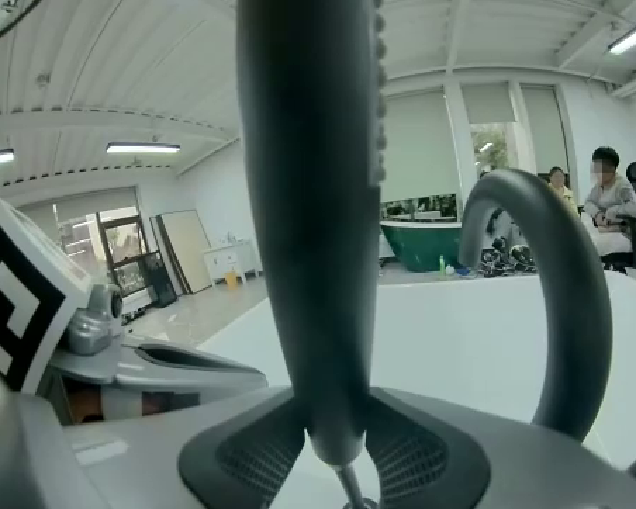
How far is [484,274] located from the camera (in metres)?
1.789

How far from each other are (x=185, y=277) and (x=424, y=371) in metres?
4.377

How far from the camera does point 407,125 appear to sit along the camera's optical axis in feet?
8.728

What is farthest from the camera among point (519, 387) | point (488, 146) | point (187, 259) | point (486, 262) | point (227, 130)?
point (187, 259)

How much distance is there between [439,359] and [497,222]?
248.0 centimetres

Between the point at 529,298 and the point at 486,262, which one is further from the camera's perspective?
the point at 486,262

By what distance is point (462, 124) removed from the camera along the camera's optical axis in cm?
228.4

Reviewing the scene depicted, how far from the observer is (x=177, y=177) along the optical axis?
430.7cm

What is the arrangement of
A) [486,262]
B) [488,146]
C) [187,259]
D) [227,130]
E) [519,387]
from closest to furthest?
[519,387]
[486,262]
[488,146]
[227,130]
[187,259]

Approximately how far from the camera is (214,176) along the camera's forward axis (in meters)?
3.954

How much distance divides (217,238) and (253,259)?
1.037 metres

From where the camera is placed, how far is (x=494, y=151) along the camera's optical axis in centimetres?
226.9

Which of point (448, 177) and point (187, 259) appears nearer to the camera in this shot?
point (448, 177)

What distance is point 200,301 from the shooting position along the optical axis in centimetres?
316.9

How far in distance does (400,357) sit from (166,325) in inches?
116.38

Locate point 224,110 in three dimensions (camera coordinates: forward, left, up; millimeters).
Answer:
(2766, 1373, 2119)

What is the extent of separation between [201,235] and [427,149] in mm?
4411

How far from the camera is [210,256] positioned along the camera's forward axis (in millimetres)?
3926

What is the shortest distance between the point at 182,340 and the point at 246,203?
2604 millimetres

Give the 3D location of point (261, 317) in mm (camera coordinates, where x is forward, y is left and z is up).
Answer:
(753, 214, -227)

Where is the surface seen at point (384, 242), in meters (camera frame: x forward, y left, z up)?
(2.995, -0.964, 0.187)

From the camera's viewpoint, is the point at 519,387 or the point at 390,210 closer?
the point at 519,387

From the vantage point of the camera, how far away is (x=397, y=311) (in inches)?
27.89
